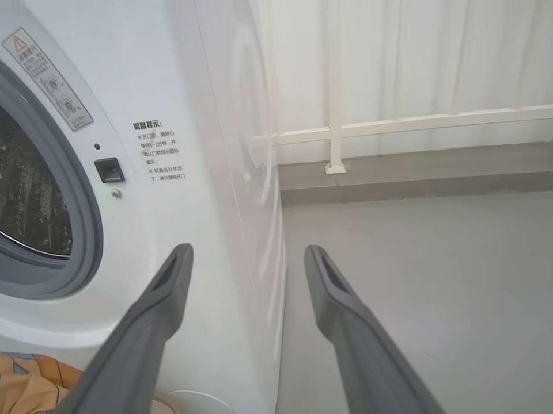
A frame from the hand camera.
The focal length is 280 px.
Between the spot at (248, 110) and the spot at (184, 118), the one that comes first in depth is the spot at (184, 118).
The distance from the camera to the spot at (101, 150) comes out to 23.0 cm.
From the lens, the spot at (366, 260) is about 80.5 cm away.
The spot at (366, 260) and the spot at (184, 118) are 71.4 cm apart.
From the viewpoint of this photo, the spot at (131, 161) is 21.2 cm away.
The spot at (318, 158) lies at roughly 126.2 cm from the camera.
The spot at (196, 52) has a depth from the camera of 20.0 cm.
